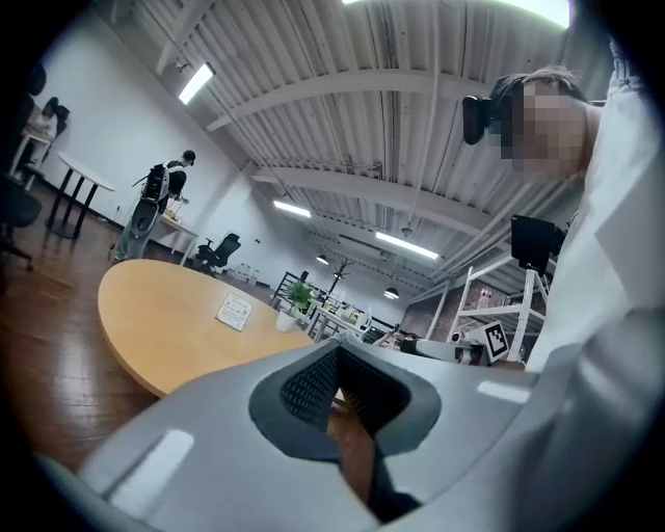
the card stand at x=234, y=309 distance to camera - 0.6 m
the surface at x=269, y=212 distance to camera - 5.0 m
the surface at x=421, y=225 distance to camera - 3.0 m
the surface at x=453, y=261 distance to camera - 3.2 m
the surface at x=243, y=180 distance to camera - 3.6 m
